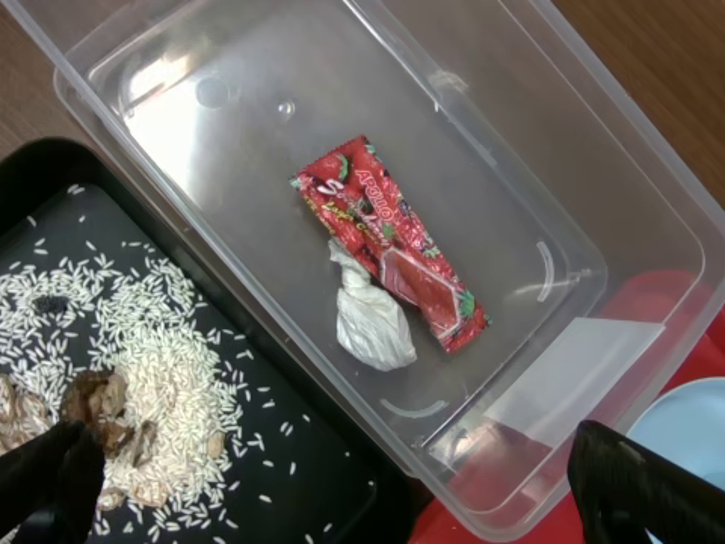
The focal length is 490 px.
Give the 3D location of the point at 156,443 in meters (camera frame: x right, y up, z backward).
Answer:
(-0.109, -0.090, -0.252)

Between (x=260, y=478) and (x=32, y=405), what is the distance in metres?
0.125

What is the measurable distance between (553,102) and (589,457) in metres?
0.220

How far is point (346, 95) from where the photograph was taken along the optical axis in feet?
1.013

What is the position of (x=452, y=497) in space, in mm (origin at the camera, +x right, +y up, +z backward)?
(34, -85, -186)

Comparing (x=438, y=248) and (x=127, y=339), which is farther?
(x=438, y=248)

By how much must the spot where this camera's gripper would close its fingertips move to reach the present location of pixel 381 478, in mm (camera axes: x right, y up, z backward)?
(16, -84, -185)

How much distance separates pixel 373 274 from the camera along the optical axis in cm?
27.1

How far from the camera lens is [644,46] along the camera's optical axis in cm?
37.0

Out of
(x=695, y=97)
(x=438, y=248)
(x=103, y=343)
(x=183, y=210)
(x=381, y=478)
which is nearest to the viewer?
(x=183, y=210)

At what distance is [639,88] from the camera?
0.364 meters

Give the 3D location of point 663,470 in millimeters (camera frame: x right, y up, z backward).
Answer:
(44, -29, -73)

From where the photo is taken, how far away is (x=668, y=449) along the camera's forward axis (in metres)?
0.324

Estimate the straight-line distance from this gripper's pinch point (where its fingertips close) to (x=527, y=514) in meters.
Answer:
0.131

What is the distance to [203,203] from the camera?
279 millimetres

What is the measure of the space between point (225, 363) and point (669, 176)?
0.242 metres

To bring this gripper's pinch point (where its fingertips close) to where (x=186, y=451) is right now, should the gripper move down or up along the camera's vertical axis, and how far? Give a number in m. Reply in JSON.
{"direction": "down", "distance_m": 0.062}

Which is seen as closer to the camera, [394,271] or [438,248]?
[394,271]

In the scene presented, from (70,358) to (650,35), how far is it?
447mm

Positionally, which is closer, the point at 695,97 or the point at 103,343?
the point at 103,343

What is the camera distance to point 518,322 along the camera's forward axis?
0.313 metres

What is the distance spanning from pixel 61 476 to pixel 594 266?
0.317 m

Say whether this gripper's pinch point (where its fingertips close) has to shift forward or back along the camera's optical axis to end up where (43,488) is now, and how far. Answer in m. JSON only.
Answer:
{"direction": "back", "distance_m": 0.020}

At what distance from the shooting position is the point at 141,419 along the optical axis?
0.822 ft

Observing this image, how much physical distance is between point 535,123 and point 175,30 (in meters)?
0.220

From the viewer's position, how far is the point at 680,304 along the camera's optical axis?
23.4cm

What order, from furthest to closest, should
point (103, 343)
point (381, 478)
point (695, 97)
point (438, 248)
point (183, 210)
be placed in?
point (695, 97) → point (438, 248) → point (381, 478) → point (103, 343) → point (183, 210)
